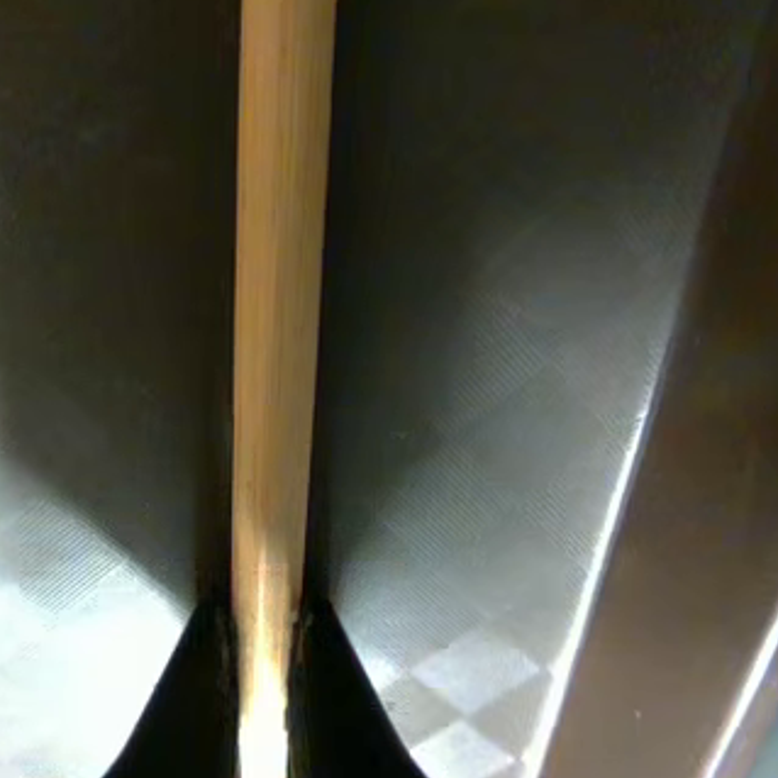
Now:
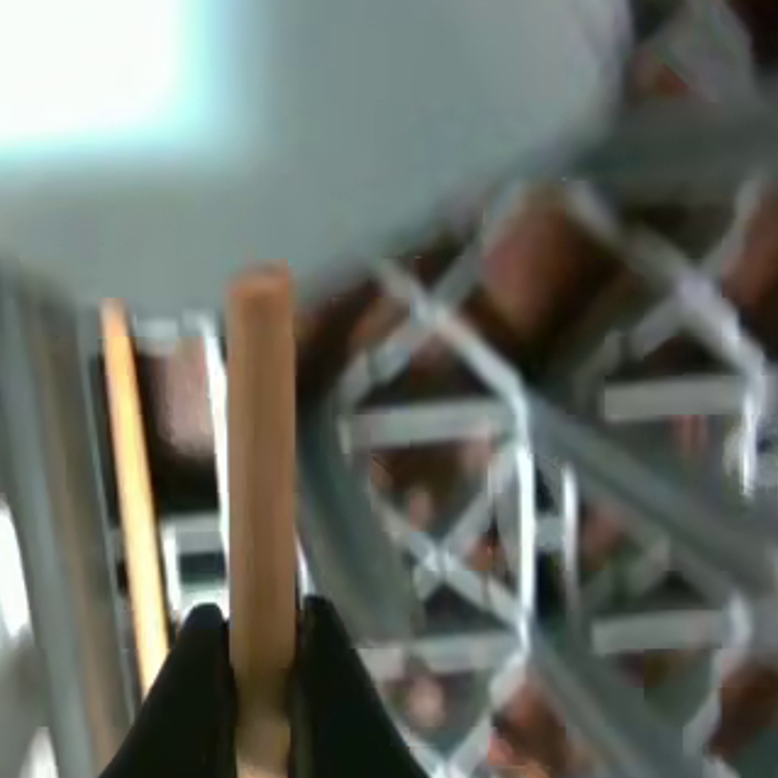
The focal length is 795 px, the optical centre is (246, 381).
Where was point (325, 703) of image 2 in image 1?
on the gripper
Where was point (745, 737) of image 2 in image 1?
out of view
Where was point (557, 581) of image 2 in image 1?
out of view
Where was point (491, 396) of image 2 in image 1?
out of view
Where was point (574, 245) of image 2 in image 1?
out of view
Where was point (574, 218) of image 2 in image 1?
out of view
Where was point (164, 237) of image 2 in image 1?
out of view
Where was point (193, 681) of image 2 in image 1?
on the gripper
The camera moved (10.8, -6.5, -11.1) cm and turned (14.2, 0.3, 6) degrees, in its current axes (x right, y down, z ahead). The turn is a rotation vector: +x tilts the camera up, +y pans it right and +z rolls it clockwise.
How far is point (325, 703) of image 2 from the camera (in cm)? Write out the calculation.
Same point in image 1: it moves with the camera, so can't triangulate
Depth ≈ 6.9 cm
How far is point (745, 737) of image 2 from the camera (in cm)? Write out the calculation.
Same point in image 1: out of view, so can't triangulate
Depth ≈ 20.5 cm
